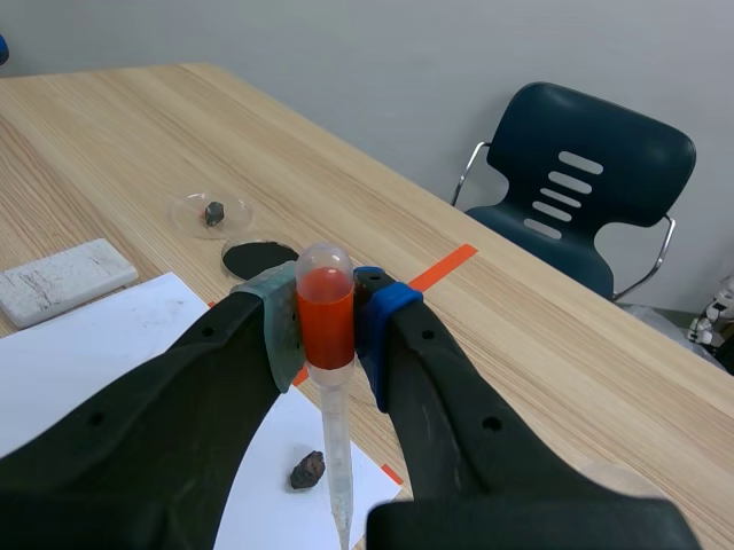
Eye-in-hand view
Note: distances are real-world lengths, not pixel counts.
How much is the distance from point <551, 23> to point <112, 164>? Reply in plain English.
Measured point to point, point <551, 23> and point <112, 164> are 100.3 centimetres apart.

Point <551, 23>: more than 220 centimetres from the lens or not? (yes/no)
no

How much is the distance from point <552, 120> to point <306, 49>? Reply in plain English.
Point <552, 120> and point <306, 49> are 63.4 centimetres apart.

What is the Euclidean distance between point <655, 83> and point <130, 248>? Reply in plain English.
Going straight from point <655, 83> to point <130, 248> covers 125.1 centimetres.

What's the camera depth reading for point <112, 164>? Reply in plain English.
Point <112, 164> sits 56.8 centimetres from the camera.

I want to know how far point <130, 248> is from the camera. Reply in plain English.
The depth at point <130, 248> is 46.5 centimetres.

